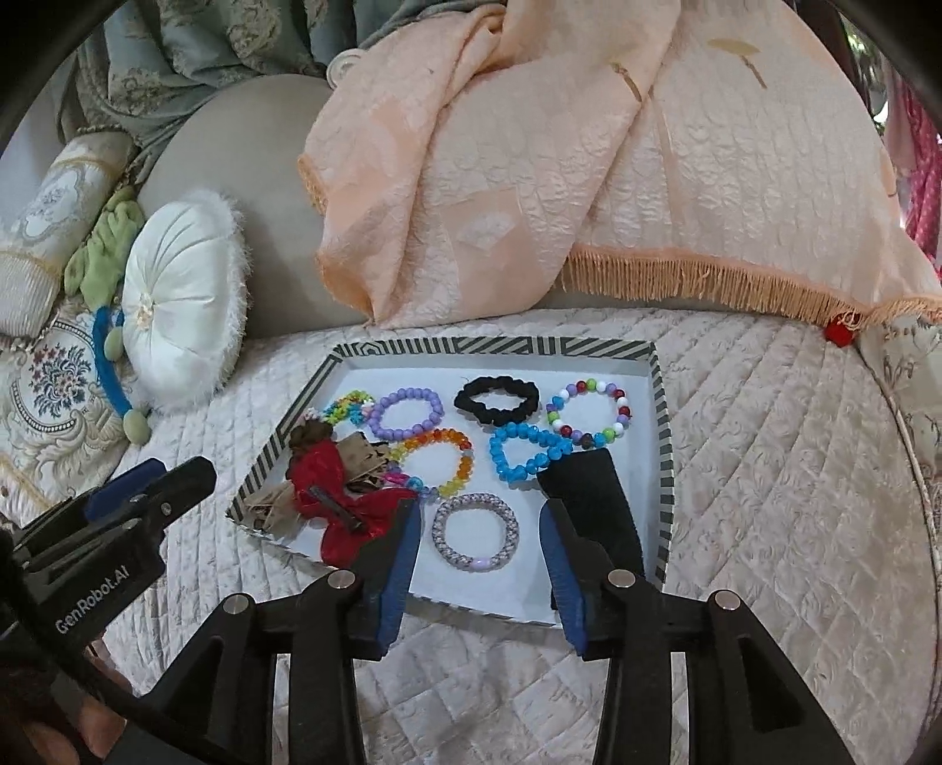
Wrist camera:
<question>To back away from the red bow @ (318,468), should the gripper move toward the left or right side of the image?</question>
<answer>Right.</answer>
<question>If this photo were mirrored horizontally, would the black scrunchie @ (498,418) appear to the left or right of the red bow?</question>
<answer>Left.</answer>
<question>If an object at the centre and the white round cushion @ (188,264) were listed from left to right, would the white round cushion @ (188,264) be listed before or after the centre object?</question>
<answer>Before.</answer>
<question>In a 1x2 grid whose cells are indexed by increasing x, which cell contains the white round cushion @ (188,264), column 0 or column 1?</question>
<answer>Column 0.</answer>
